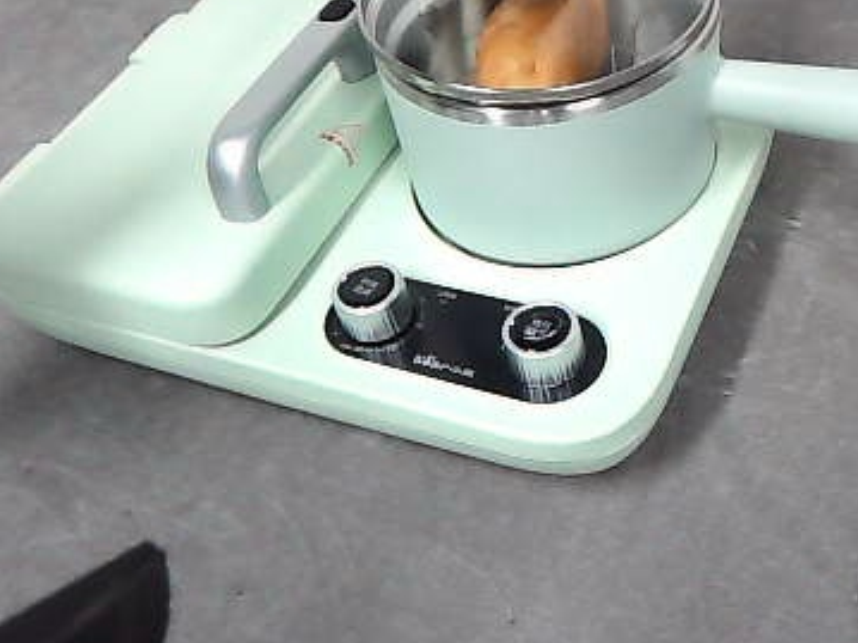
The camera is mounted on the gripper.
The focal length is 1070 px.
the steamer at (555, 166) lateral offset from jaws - 1.7 cm right
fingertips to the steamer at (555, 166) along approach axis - 33.5 cm
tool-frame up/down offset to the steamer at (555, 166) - 3.1 cm down
